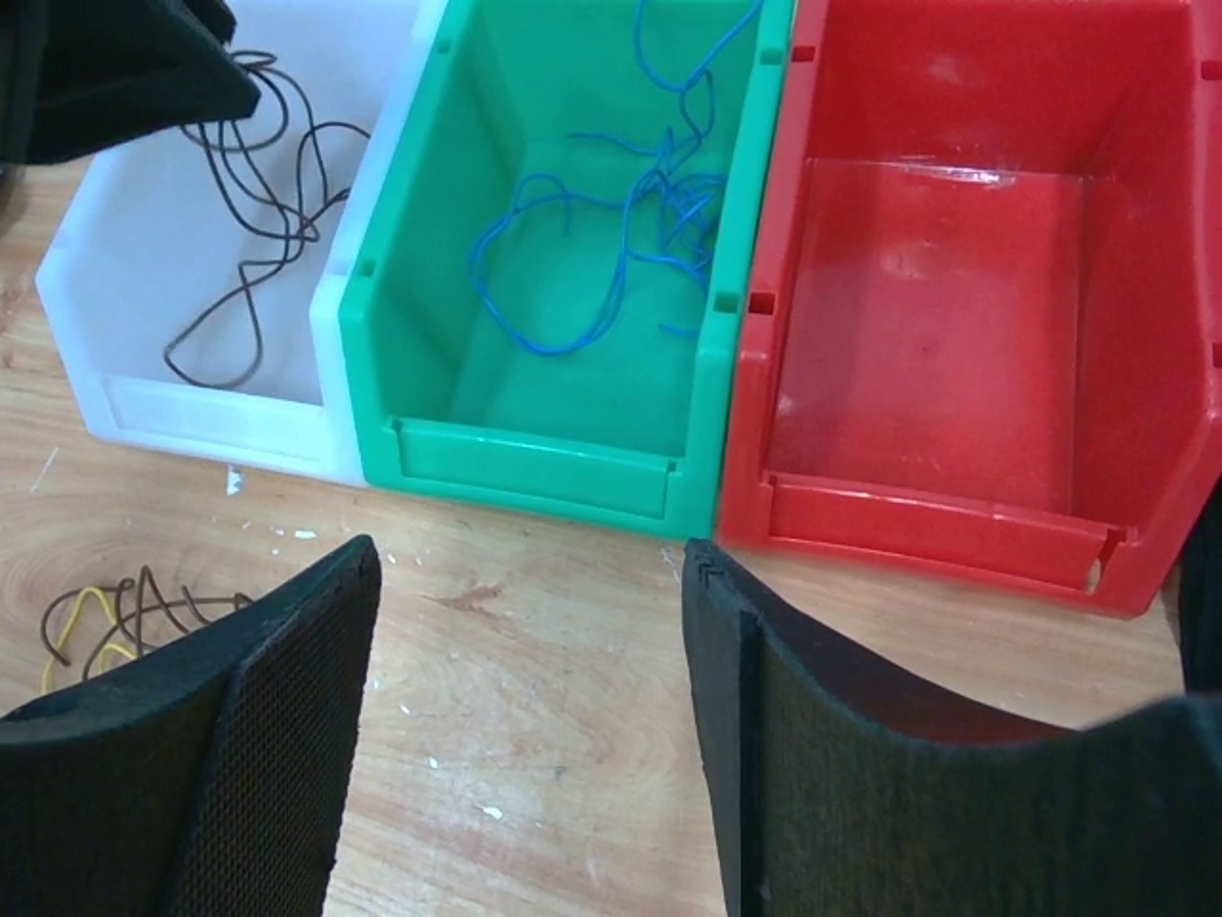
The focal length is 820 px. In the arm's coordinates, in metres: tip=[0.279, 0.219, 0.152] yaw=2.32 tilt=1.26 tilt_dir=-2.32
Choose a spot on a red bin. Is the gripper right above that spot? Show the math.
Red bin: at (991, 396)
Going straight down, the gripper lands at: (631, 668)
Error right in the picture ≈ 0.128 m
Error up in the picture ≈ 0.089 m
Picture right, in the arm's axes = (cos(yaw), sin(yaw)) = (cos(2.32), sin(2.32)) = (-0.681, 0.732)
Picture up, in the arm's axes = (-sin(yaw), cos(yaw)) = (-0.732, -0.681)
Move = error right × picture right + error up × picture up = 0.128 × (-0.681, 0.732) + 0.089 × (-0.732, -0.681) = (-0.152, 0.033) m
Goal = tip + move = (0.279, 0.219) + (-0.152, 0.033) = (0.127, 0.252) m
Length of the move = √((-0.152)² + 0.033²) = 0.156 m
Lined up (within 0.02 m)? 0.156 ≥ 0.02, so no
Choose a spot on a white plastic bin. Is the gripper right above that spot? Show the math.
White plastic bin: at (147, 249)
Going straight down, the gripper lands at: (631, 668)
Error right in the picture ≈ -0.179 m
Error up in the picture ≈ 0.156 m
Picture right, in the arm's axes = (cos(yaw), sin(yaw)) = (cos(2.32), sin(2.32)) = (-0.681, 0.732)
Picture up, in the arm's axes = (-sin(yaw), cos(yaw)) = (-0.732, -0.681)
Move = error right × picture right + error up × picture up = -0.179 × (-0.681, 0.732) + 0.156 × (-0.732, -0.681) = (0.008, -0.237) m
Goal = tip + move = (0.279, 0.219) + (0.008, -0.237) = (0.287, -0.018) m
Length of the move = √(0.008² + (-0.237)²) = 0.237 m
Lined up (within 0.02 m)? 0.237 ≥ 0.02, so no
